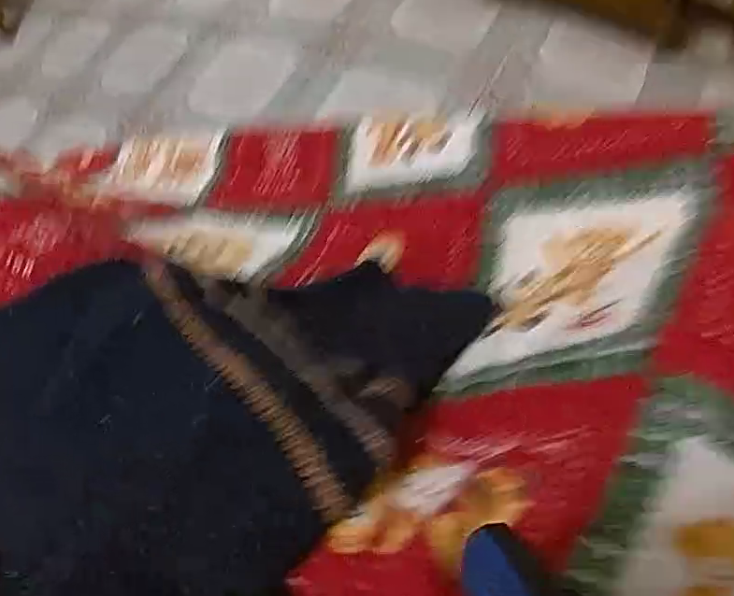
Q: Range to the surface at (629, 436)?
a: 14 centimeters
b: 7 centimeters
A: a: 14 centimeters
Q: Compare the depth of the surface at (140, 262) and the surface at (166, 369). Which is farther?
a: the surface at (140, 262)
b: the surface at (166, 369)
A: a: the surface at (140, 262)
Q: How far is it from the surface at (17, 587) over to the surface at (629, 436)?
a: 19 centimeters
b: 35 centimeters
A: a: 19 centimeters
